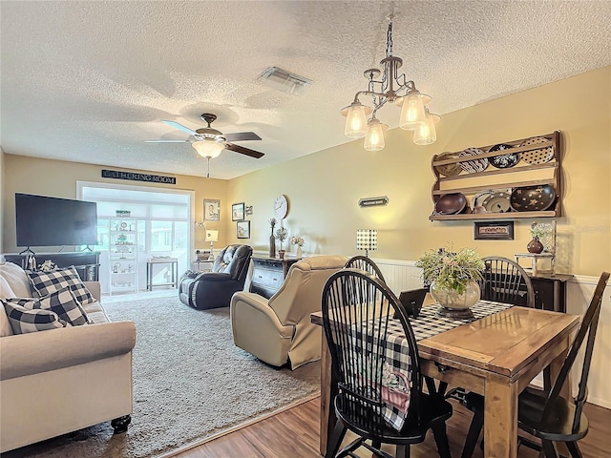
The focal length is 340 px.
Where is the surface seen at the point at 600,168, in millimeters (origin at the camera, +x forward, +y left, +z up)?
(2598, -2264, 466)

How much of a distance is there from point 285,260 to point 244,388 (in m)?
2.60

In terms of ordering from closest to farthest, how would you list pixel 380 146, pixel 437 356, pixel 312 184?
pixel 437 356 → pixel 380 146 → pixel 312 184

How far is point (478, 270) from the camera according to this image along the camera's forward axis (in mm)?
1847

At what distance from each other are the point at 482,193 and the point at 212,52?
8.80ft

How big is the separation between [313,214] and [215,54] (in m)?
3.26

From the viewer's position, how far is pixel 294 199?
580 cm

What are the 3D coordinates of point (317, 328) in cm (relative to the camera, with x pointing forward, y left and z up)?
(317, -11, -94)

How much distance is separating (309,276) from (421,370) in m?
1.42

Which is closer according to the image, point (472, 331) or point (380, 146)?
point (472, 331)

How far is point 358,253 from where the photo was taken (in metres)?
4.62

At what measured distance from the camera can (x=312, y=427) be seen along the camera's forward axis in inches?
86.4

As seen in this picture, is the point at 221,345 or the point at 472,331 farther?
the point at 221,345

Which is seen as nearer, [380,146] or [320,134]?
[380,146]

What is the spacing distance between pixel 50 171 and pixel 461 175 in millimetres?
6405

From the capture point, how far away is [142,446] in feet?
6.44

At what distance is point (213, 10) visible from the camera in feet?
6.30

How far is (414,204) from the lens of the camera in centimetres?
390

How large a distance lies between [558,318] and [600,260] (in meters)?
1.13

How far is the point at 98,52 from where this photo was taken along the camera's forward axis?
7.78ft

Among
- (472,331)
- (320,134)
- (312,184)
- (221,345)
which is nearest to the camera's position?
(472,331)

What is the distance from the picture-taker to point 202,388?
2.67 meters

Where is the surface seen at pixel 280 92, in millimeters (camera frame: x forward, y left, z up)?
(3051, 228, 1237)
